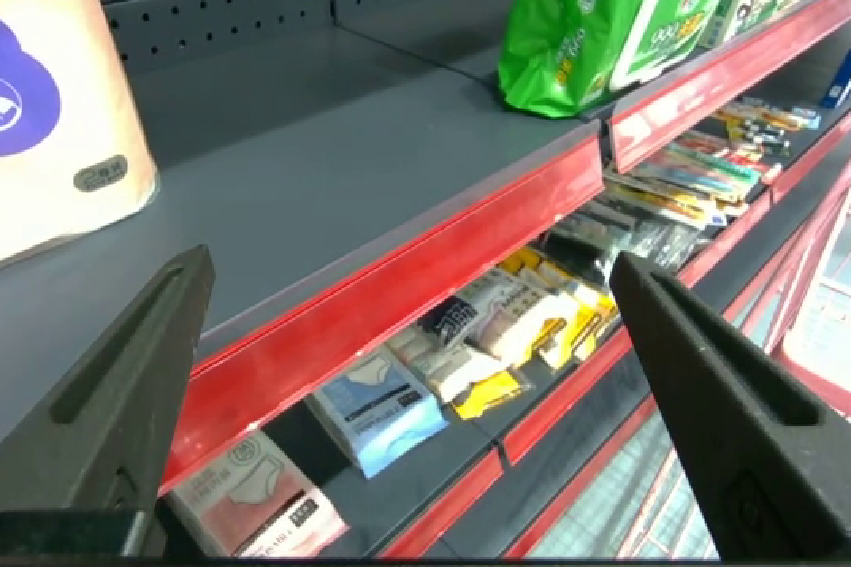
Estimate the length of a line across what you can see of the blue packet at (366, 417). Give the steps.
Actual span ≈ 12.5 cm
Edges: (334, 440), (419, 381)
Span in pixels = √((419 - 334)² + (440 - 381)²) = 103 px
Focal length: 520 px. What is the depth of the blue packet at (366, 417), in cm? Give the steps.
Depth = focal length × actual span / span in pixels = 520 × 12.5 / 103 = 63.1 cm
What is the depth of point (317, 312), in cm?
23.8
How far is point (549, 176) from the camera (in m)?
0.32
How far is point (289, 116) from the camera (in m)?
0.37
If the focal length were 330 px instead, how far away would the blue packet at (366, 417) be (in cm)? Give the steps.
Depth = focal length × actual span / span in pixels = 330 × 12.5 / 103 = 40.0 cm
